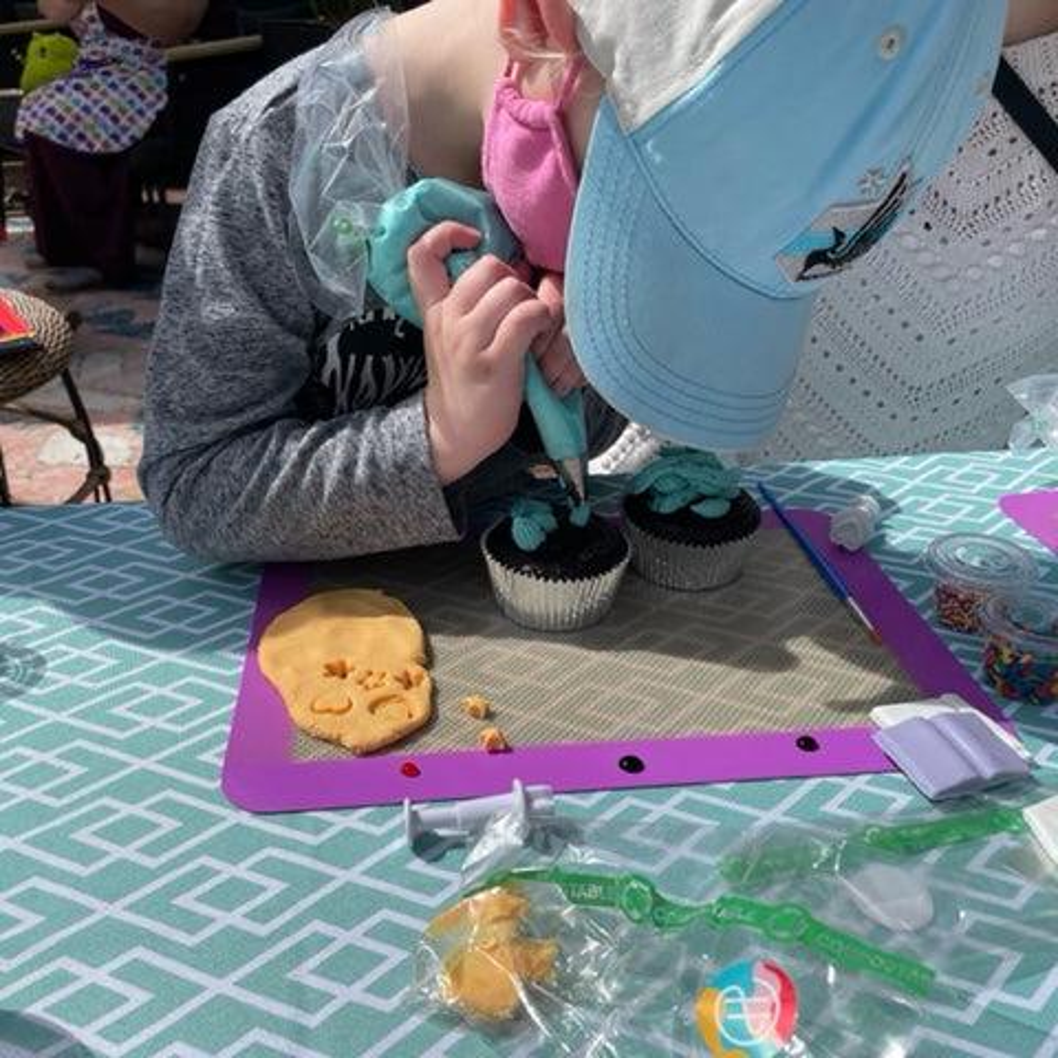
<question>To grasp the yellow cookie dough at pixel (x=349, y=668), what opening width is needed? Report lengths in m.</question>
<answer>0.094 meters</answer>
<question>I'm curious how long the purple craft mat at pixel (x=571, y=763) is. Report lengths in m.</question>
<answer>0.365 meters</answer>
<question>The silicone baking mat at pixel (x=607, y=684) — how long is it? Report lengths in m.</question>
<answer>0.369 meters</answer>
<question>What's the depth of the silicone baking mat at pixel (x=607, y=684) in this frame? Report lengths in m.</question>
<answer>0.991 meters</answer>
